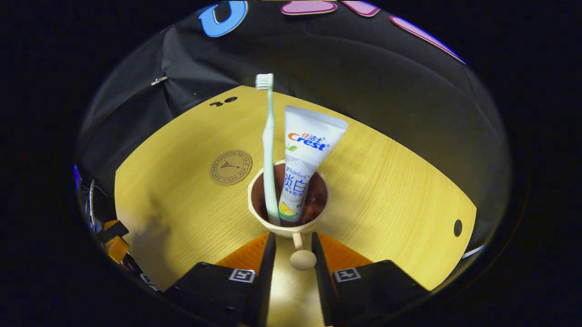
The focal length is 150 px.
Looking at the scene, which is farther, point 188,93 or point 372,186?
point 188,93

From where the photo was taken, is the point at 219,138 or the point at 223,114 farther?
the point at 223,114

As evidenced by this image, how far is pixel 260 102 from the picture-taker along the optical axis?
45.5 cm

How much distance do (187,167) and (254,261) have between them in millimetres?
309

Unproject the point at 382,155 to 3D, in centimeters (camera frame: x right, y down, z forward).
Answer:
(19.8, -2.0, 27.3)

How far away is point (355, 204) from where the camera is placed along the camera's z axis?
213 mm

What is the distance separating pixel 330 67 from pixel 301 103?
0.181 metres

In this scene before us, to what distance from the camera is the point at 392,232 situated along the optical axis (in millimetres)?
170

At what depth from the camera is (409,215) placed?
0.183m

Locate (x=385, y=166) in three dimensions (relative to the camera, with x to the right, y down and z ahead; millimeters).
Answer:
(194, 5, 256)

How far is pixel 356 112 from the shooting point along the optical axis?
322 mm

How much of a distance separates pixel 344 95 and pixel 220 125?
34.8cm

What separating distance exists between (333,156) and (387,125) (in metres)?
0.168

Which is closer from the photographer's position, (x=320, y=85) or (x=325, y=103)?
(x=320, y=85)

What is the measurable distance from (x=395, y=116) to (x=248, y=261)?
1.200 feet

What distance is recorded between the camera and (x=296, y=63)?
292mm

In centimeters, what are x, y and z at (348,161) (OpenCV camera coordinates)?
(11.2, -0.4, 27.0)

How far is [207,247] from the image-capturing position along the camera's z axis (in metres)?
0.173

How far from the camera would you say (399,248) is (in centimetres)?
14.9

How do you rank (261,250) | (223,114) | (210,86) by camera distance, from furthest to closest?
(210,86), (223,114), (261,250)

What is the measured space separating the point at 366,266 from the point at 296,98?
0.499 metres

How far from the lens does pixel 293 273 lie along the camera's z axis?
148mm

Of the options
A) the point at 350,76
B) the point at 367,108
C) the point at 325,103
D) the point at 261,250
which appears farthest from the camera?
the point at 325,103
